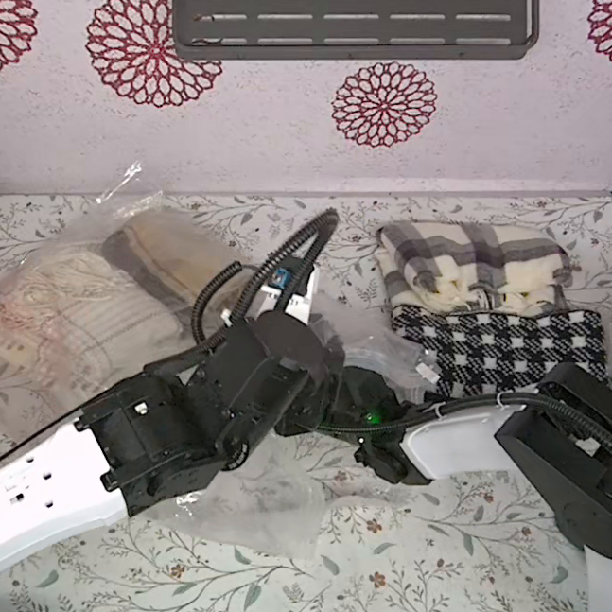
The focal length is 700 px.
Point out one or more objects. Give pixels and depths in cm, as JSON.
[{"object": "grey cream plaid scarf", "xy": [497, 269], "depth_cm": 106.1}]
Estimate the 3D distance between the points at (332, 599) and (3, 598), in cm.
38.5
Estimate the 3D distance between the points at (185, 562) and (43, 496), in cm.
45.7
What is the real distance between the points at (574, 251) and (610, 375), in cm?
27.9
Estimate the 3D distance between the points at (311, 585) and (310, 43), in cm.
68.9
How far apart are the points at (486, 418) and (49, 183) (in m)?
0.898
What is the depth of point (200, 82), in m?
1.104
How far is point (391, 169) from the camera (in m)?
1.251
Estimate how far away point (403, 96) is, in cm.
113.3
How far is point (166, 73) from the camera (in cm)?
109.7
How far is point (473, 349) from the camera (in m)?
0.966
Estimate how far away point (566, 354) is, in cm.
96.0
